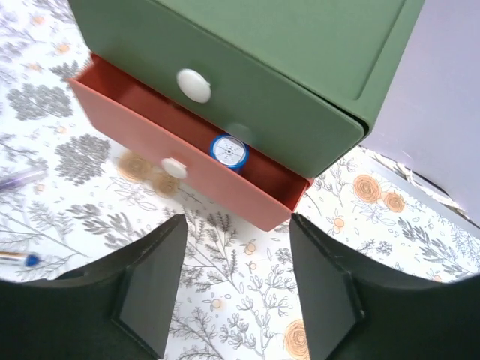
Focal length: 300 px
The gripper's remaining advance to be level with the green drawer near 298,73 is 5.0 centimetres.
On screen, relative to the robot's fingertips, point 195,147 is higher.
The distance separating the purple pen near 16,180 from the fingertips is 28.1 centimetres.
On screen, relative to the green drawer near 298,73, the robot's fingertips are lower.
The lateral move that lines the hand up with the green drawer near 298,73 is 2.9 centimetres to the right.
